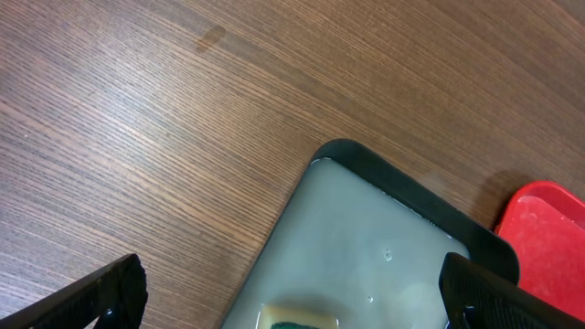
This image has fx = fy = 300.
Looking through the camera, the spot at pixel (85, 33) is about 20 centimetres away.
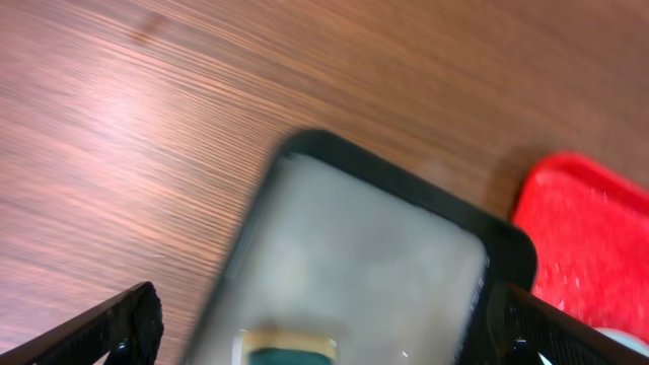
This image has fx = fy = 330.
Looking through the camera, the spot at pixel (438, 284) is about 24 centimetres away.
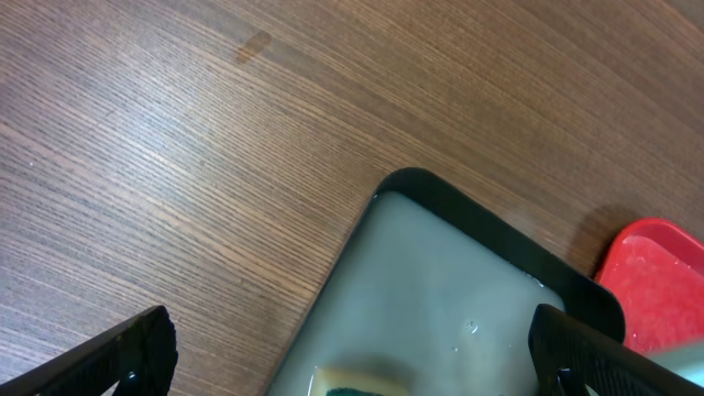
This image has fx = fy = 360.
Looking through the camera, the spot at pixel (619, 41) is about 30 centimetres away.
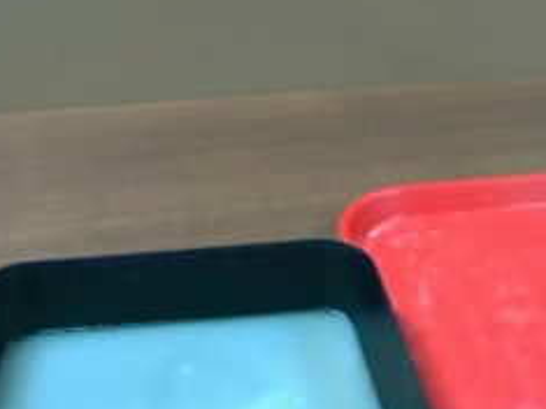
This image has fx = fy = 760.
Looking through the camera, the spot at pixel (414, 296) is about 39 centimetres away.
